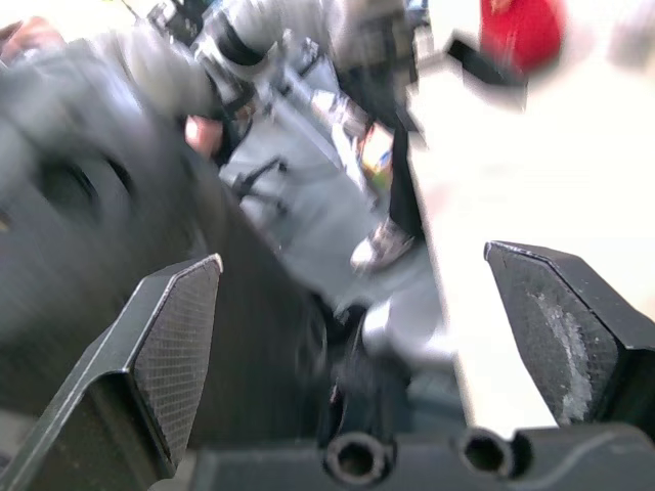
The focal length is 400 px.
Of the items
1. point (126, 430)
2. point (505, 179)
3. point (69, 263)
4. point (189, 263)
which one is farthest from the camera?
point (505, 179)

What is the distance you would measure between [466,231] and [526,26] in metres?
0.207

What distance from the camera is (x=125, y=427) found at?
62 millimetres

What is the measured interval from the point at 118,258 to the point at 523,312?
218 millimetres

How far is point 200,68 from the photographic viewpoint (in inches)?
14.59

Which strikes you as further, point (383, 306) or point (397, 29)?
point (383, 306)

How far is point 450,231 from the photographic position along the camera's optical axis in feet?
1.143

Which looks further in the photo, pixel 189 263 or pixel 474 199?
pixel 474 199

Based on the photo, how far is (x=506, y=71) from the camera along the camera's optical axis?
0.295 m

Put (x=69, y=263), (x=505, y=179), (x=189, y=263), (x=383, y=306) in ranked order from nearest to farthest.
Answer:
(x=189, y=263) → (x=69, y=263) → (x=505, y=179) → (x=383, y=306)

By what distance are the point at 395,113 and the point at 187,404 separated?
28.7 cm

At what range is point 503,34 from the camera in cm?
38.3

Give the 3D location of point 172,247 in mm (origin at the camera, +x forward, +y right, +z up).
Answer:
(265, -102, -1)

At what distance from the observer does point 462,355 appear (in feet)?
0.911

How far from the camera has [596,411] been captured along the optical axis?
63 millimetres

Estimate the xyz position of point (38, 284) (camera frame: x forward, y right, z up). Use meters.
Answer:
(0.199, -0.145, -0.020)

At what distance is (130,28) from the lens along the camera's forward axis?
334 mm

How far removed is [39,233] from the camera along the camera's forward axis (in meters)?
0.211

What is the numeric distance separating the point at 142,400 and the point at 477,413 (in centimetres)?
23.8

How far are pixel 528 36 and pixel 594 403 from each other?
39.6cm

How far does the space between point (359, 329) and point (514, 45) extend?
344mm

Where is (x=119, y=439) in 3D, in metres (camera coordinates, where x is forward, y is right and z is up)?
(0.061, -0.032, -0.030)
